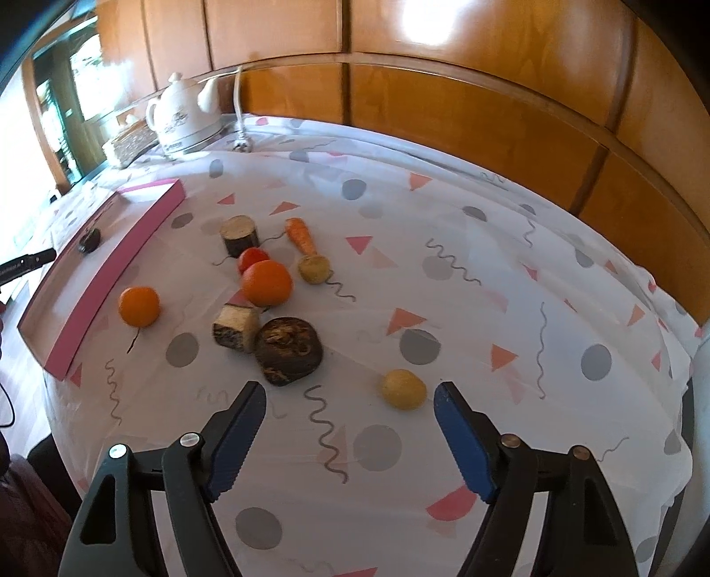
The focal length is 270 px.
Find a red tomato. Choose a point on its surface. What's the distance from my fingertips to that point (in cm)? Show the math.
Where the fingertips would meet: at (351, 385), depth ≈ 12.9 cm
Red tomato: at (252, 255), depth ≈ 22.3 cm
Ahead = object depth - fingertip depth = 22.3 - 12.9 = 9.4 cm
Right of the fingertips ≈ -8.5 cm
Down from the fingertips ≈ -8.4 cm
Straight-line distance = √(ahead² + right² + down²) = √(9.4² + (-8.5)² + (-8.4)²) = 15.2 cm
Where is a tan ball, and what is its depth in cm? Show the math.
Position in the image: (403, 389)
Edges: (394, 407), (412, 373)
Span in pixels = √((412 - 394)² + (407 - 373)²) = 38 px
True span ≈ 2.5 cm
Distance = focal length × true span / span in pixels = 270 × 2.5 / 38 = 17.8 cm
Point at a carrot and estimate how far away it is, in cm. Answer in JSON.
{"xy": [297, 229], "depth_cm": 25.0}
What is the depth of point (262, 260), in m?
0.22
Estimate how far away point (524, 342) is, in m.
0.20
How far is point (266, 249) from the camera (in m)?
0.26
